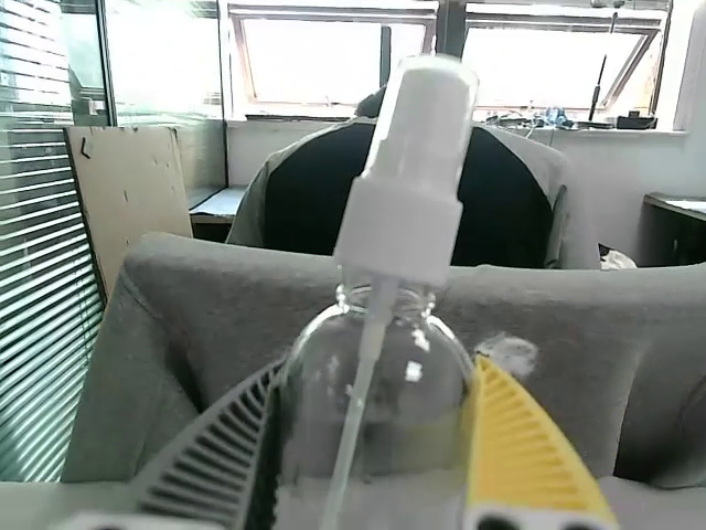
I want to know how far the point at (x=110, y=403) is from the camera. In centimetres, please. 33.6 centimetres.
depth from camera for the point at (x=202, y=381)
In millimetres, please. 333 millimetres.
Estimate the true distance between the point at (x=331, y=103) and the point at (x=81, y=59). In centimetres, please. 123.4 centimetres.
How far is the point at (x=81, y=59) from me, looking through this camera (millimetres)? 901 millimetres.
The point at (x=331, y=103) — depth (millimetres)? 2031 millimetres.
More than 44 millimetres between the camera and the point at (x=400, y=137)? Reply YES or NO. YES.
